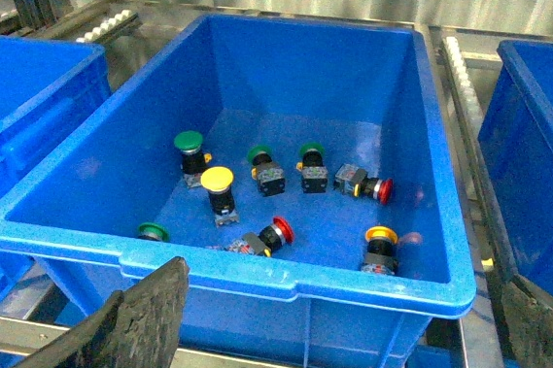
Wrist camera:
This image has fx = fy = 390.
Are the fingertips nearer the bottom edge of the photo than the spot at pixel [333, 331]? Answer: no
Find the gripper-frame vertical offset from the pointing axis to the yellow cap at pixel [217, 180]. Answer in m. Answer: 0.157 metres down
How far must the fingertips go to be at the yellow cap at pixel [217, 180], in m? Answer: about 0.398 metres
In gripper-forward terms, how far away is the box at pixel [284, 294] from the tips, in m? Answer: about 0.100 metres
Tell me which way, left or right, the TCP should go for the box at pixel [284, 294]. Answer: left
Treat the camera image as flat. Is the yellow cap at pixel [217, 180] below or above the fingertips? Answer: above
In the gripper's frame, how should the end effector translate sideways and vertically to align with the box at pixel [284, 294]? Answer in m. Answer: 0.025 metres left / 0.107 metres down
